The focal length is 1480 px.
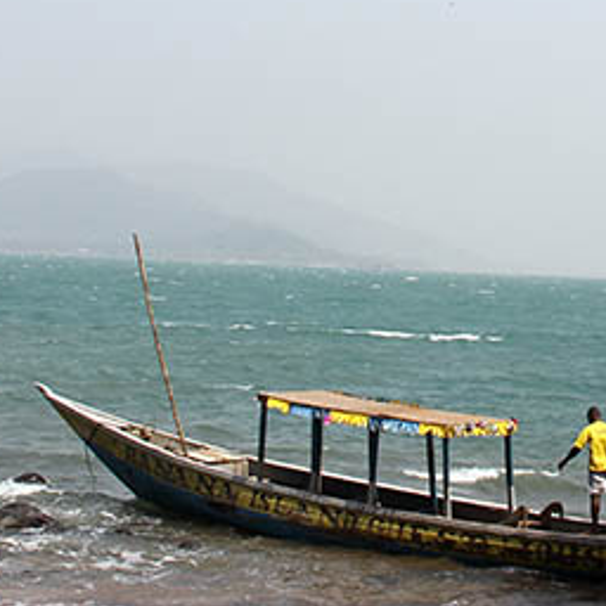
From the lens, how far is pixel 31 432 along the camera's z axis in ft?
124

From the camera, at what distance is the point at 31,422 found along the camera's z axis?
3970cm

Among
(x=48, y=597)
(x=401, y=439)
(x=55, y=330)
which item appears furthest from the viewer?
(x=55, y=330)

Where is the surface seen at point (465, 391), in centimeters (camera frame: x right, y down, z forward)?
(591, 323, 5399)

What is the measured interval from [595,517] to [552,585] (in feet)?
4.66

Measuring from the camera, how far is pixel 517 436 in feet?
133

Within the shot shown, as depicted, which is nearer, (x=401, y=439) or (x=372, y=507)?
(x=372, y=507)

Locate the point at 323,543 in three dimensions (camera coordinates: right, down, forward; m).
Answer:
(0.35, 3.87, 24.47)

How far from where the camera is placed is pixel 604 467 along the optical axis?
22.8 meters

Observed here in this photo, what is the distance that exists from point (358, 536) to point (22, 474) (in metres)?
9.44

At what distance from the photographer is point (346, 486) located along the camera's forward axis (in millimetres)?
26431

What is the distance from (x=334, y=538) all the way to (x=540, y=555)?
364 centimetres

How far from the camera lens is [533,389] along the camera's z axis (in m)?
55.3

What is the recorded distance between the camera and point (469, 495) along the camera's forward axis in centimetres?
3046

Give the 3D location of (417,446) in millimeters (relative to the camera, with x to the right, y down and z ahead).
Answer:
(2956, 3655, 38180)

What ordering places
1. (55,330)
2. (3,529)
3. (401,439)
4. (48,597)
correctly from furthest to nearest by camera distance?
(55,330)
(401,439)
(3,529)
(48,597)

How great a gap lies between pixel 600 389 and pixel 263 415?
99.4 feet

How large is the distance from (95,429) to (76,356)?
114 feet

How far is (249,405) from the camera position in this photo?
149ft

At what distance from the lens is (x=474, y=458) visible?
36.3 metres

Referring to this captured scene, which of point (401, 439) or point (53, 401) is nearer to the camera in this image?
point (53, 401)

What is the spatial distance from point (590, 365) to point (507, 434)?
146 feet

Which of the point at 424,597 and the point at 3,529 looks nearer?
the point at 424,597
